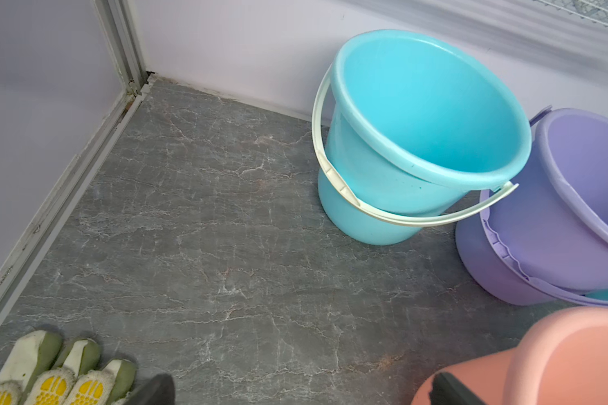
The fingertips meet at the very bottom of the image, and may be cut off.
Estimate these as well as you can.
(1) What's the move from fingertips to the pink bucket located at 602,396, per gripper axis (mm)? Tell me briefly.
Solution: It needs 248 millimetres right, 124 millimetres down and 81 millimetres forward.
